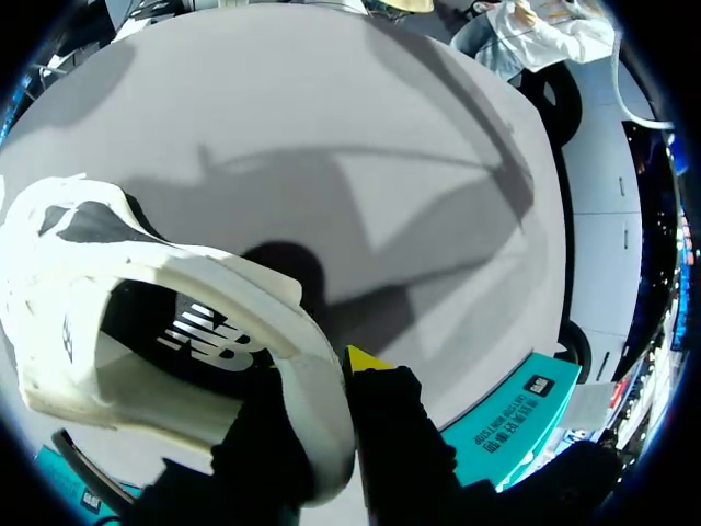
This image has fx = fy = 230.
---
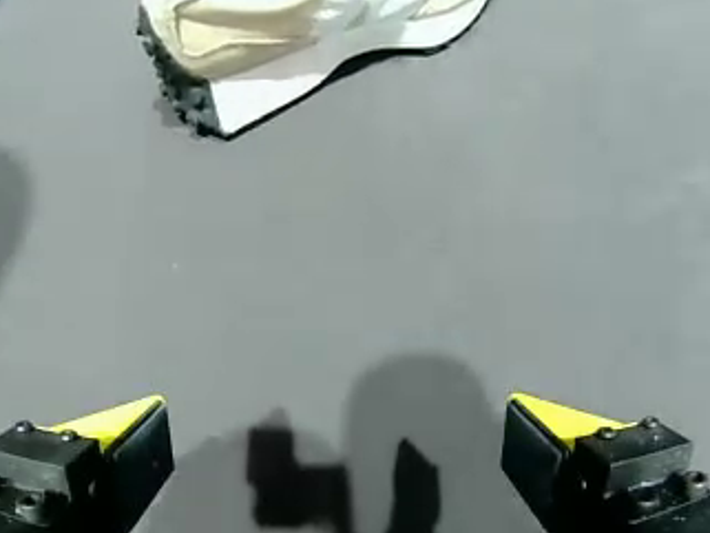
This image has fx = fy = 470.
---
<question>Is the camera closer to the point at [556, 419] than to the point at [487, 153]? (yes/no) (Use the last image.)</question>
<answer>yes</answer>
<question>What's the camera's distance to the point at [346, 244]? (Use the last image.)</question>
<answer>24.9 centimetres</answer>
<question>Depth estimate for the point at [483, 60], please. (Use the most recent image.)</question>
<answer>30.5 centimetres</answer>
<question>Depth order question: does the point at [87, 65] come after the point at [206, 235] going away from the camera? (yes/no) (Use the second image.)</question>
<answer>yes</answer>
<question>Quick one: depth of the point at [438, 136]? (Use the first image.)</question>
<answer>22.2 centimetres</answer>
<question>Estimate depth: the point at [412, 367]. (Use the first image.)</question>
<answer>22.2 centimetres</answer>
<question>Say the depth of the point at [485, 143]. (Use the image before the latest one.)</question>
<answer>25.8 centimetres</answer>
